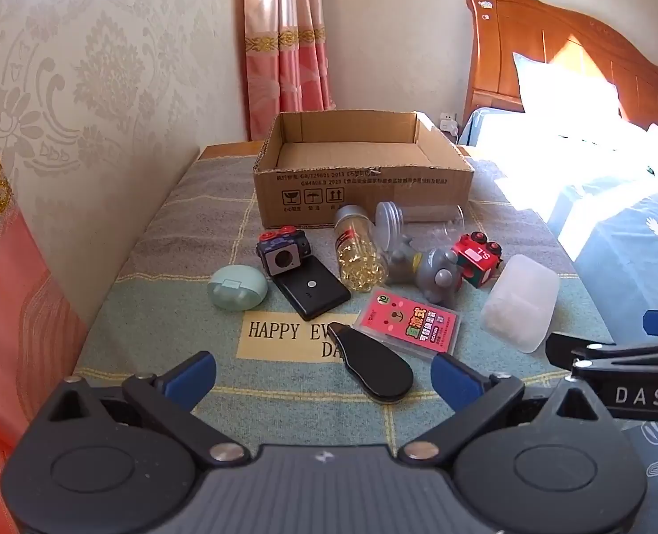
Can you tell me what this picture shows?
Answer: A black gripper with blue pads faces a cloth-covered table holding a cardboard box and an assortment of small items, with a bed and pink curtains around it.
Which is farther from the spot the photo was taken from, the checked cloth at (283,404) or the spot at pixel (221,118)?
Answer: The spot at pixel (221,118)
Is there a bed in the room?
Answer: Yes, there is a bed on the right side.
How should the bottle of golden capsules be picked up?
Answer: Gently, around its clear body.
